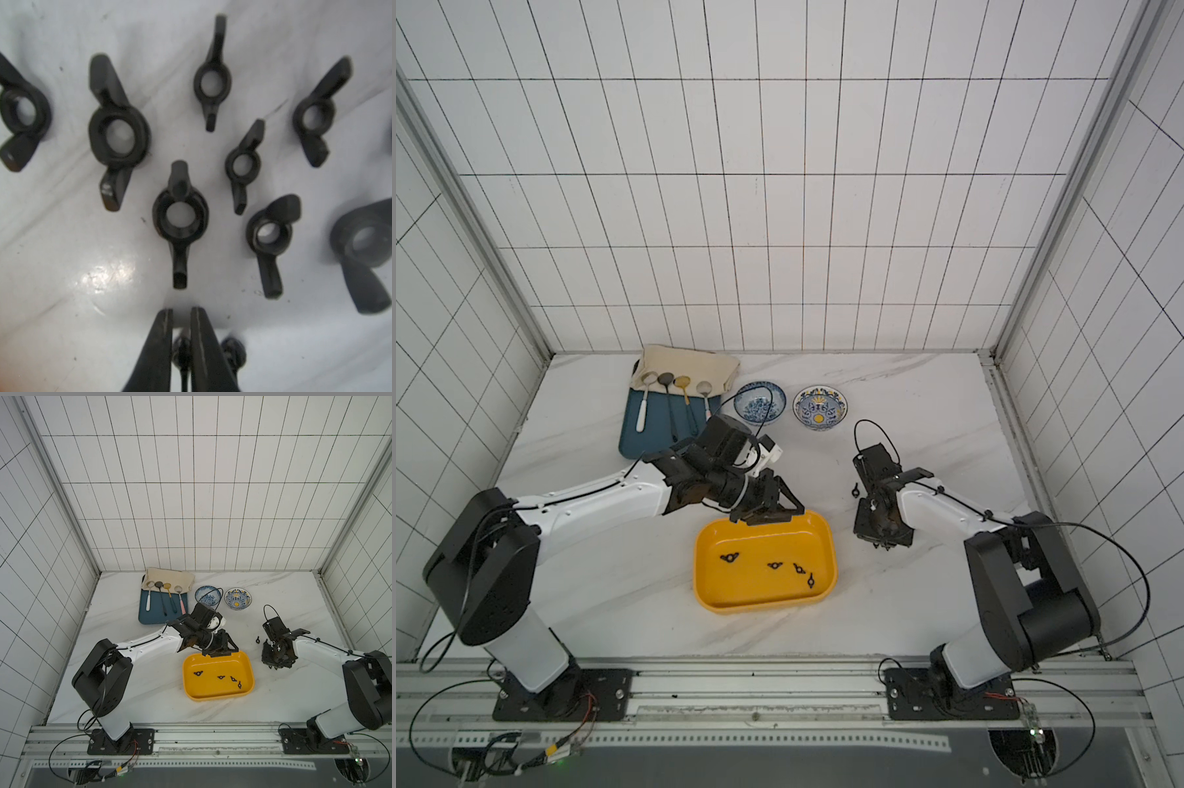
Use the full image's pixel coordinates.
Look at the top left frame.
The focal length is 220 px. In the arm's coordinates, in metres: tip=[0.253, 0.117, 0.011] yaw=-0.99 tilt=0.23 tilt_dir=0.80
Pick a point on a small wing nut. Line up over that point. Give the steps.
Small wing nut: at (182, 348)
Where the gripper would land: (185, 319)
Offset right in the picture ~ -0.002 m
Offset up in the picture ~ -0.013 m
Picture right, in the arm's axes = (cos(yaw), sin(yaw)) = (cos(-0.99), sin(-0.99)) = (0.549, -0.836)
Picture up, in the arm's axes = (-sin(yaw), cos(yaw)) = (0.836, 0.549)
Move = offset right * picture right + offset up * picture up = -0.002 * (0.549, -0.836) + (-0.013) * (0.836, 0.549) = (-0.012, -0.005) m
Goal = tip + move = (0.253, 0.117) + (-0.012, -0.005) = (0.241, 0.112) m
Length of the move = sqrt((-0.012)**2 + (-0.005)**2) = 0.013 m
Lined up already (within 0.02 m)? 0.013 < 0.02, so yes
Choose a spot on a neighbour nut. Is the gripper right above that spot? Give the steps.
Neighbour nut: at (179, 257)
Where the gripper would land: (185, 319)
Offset right in the picture ~ -0.002 m
Offset up in the picture ~ 0.036 m
Picture right, in the arm's axes = (cos(yaw), sin(yaw)) = (cos(-0.99), sin(-0.99)) = (0.549, -0.836)
Picture up, in the arm's axes = (-sin(yaw), cos(yaw)) = (0.836, 0.549)
Move = offset right * picture right + offset up * picture up = -0.002 * (0.549, -0.836) + 0.036 * (0.836, 0.549) = (0.029, 0.021) m
Goal = tip + move = (0.253, 0.117) + (0.029, 0.021) = (0.282, 0.138) m
Length of the move = sqrt(0.029**2 + 0.021**2) = 0.036 m
Lined up (within 0.02 m)? 0.036 >= 0.02, so no
